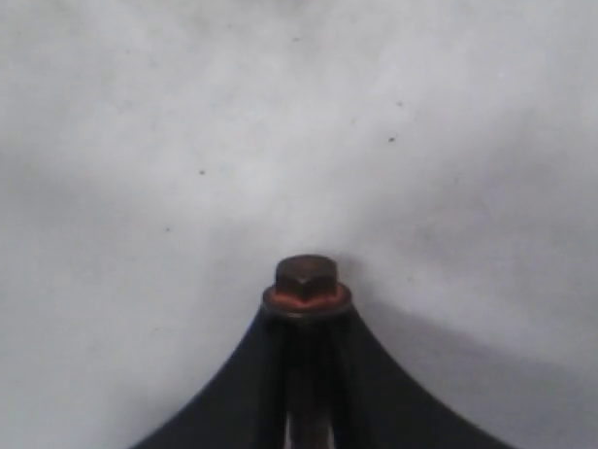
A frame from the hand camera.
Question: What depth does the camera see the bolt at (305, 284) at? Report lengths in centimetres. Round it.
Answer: The bolt at (305, 284) sits about 10 cm away.

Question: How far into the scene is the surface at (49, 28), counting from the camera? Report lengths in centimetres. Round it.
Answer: Its depth is about 11 cm.

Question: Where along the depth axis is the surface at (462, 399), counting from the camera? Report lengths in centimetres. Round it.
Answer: 12 cm or so.

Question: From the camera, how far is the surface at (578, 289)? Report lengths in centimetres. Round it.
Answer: Estimated at 11 cm.

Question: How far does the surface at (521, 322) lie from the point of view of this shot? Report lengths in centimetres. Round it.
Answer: Its depth is about 11 cm.

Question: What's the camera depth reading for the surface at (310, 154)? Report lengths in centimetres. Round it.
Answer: I'd say 11 cm.

